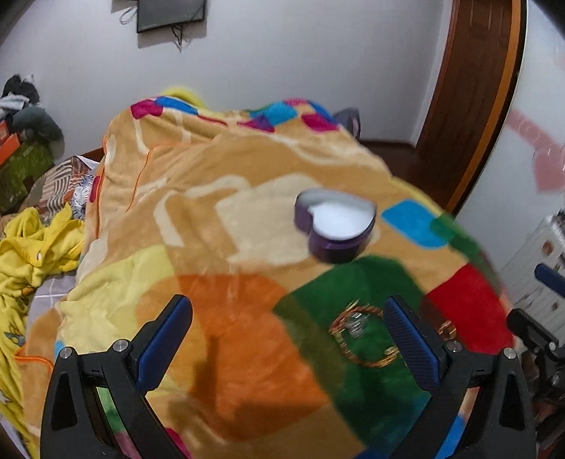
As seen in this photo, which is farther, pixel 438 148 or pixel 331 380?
pixel 438 148

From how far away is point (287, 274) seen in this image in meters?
0.228

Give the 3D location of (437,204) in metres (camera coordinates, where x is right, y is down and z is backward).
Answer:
(1.119, -0.183, -1.381)

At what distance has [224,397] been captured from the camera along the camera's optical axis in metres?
0.119

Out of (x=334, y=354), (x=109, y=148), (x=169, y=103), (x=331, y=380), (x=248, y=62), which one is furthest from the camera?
(x=248, y=62)

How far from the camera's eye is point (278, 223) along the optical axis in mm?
287

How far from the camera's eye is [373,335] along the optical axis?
0.585 ft

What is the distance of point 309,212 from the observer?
0.839ft

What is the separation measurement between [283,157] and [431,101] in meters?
2.081

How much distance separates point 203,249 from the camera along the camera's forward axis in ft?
0.779

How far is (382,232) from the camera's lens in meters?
0.281

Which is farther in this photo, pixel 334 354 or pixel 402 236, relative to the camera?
pixel 402 236

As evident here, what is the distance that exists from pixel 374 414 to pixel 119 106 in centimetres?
169.6

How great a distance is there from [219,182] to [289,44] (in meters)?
1.338

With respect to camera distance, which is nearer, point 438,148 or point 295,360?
point 295,360

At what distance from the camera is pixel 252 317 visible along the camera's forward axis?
0.171 metres

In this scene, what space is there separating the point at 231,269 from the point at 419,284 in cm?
20.2

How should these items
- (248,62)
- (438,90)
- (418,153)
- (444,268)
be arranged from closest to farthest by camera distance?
(444,268), (248,62), (438,90), (418,153)

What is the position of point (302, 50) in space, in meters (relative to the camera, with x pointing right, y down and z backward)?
(0.120, -1.150, -1.141)

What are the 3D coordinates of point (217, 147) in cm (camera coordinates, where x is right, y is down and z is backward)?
(-11.3, -14.3, -37.0)

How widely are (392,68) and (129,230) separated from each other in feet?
6.517

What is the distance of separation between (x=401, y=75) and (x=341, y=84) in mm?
601

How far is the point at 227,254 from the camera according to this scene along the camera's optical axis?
0.247 m
